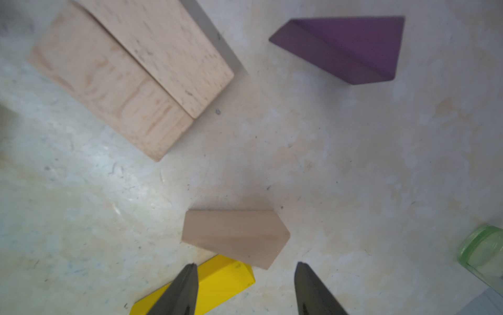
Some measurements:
**Question:** Would you say the purple wedge at pixel (348, 46) is left or right of the gripper?
**Answer:** right

**Question:** Camera distance of the purple wedge at pixel (348, 46)?
**Answer:** approximately 8.2 centimeters

**Question:** in the cam frame, jaws up or down toward the purple wedge at pixel (348, 46)
**Answer:** up

